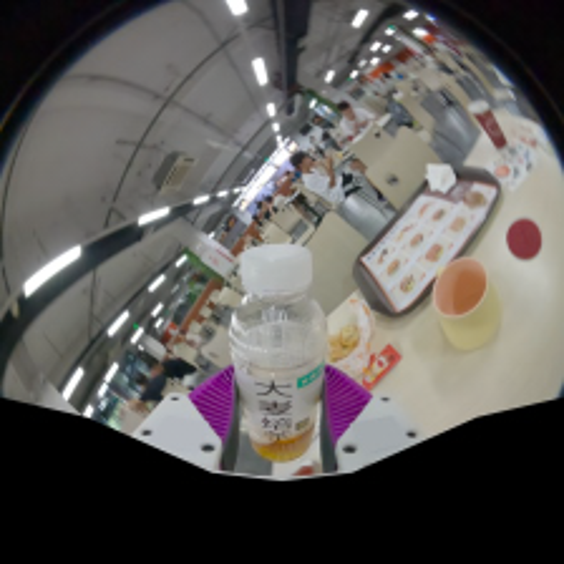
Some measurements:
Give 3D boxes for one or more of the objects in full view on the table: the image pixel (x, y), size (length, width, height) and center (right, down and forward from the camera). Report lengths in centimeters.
- food in paper wrapper: [361, 333], [12.4, 8.6, 5.9], [14.4, 10.9, 38.7] cm

